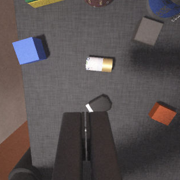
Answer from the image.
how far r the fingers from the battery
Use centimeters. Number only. 19.6
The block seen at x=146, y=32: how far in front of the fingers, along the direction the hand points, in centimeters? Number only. 18.9
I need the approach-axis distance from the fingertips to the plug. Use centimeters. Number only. 17.7
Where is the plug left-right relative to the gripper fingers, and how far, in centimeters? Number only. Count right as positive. +3.3
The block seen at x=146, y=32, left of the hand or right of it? right
